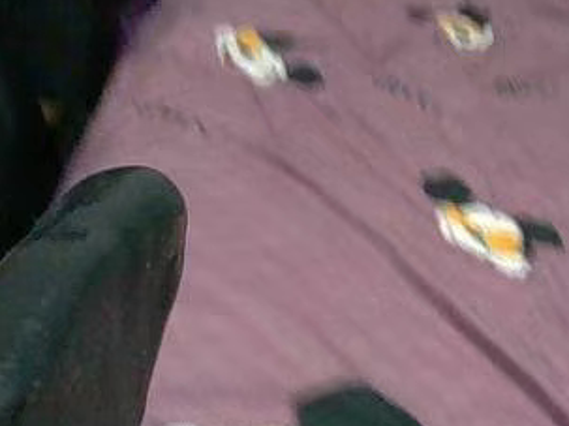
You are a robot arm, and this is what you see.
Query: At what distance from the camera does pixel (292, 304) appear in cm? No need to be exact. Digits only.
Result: 56
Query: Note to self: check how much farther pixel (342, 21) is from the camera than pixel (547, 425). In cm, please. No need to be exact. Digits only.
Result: 45
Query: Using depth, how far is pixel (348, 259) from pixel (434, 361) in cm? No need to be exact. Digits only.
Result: 11
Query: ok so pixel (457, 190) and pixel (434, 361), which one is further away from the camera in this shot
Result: pixel (457, 190)
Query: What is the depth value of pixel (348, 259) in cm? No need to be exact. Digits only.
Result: 62
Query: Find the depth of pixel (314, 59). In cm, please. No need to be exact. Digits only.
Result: 88
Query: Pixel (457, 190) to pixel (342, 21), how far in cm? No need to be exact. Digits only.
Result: 34
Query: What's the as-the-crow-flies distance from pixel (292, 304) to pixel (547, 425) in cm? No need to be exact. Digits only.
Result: 20
